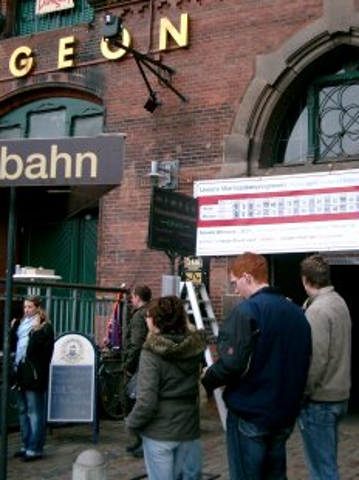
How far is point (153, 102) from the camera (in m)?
11.164
